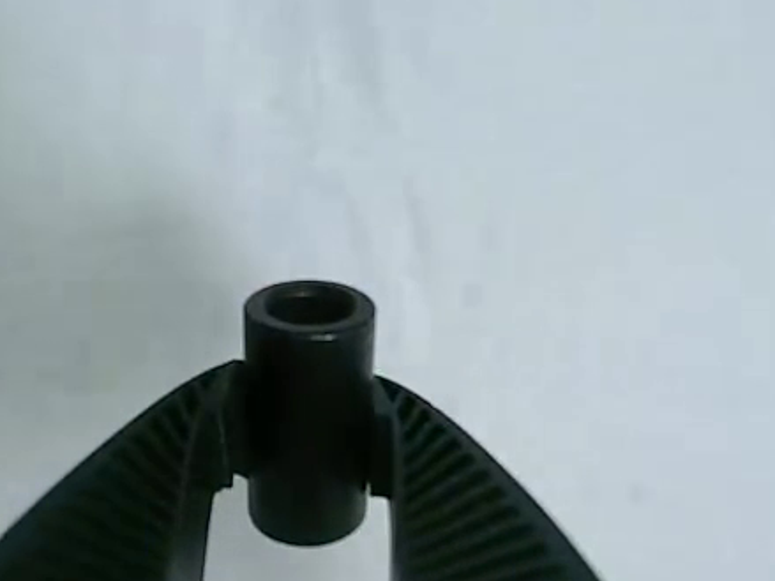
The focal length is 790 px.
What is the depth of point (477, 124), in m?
0.158
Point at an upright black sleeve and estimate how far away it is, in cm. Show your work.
Pixel: (309, 407)
Endpoints: (316, 281), (316, 546)
Apparent size = 546 − 281 = 265 px
Physical size ≈ 4.4 cm
Distance from the camera = focal length × physical size ÷ apparent size = 790 × 4.4 ÷ 265 = 13.1 cm
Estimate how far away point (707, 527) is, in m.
0.169
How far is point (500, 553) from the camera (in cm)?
9.1
